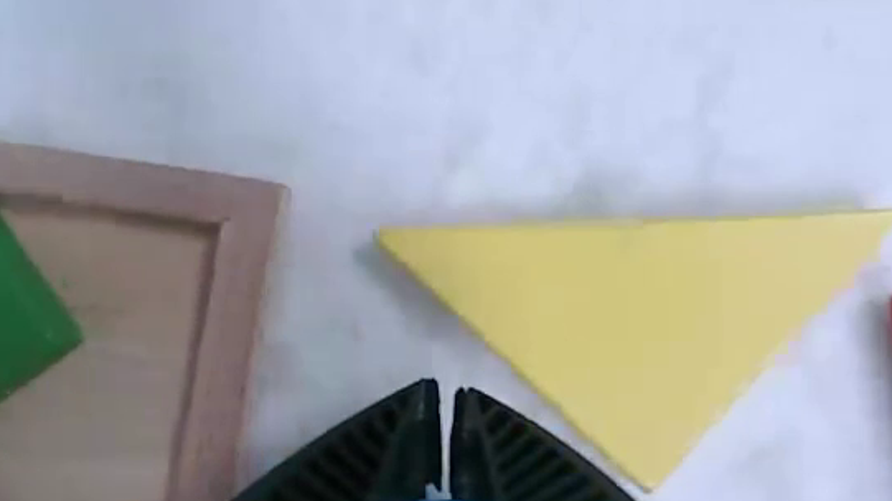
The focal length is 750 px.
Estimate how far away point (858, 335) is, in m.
0.145
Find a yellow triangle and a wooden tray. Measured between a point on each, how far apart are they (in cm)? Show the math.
Yellow triangle: at (640, 322), depth ≈ 13.9 cm
Wooden tray: at (93, 470), depth ≈ 14.7 cm
Gap in the image plane ≈ 10.9 cm
Depth gap = 14.7 − 13.9 = 0.8 cm
Straight-line distance = √(gap in the image plane² + depth gap²) = √(10.9² + 0.8²) = 10.9 cm
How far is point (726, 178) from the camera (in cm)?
14.5
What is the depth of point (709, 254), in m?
0.139
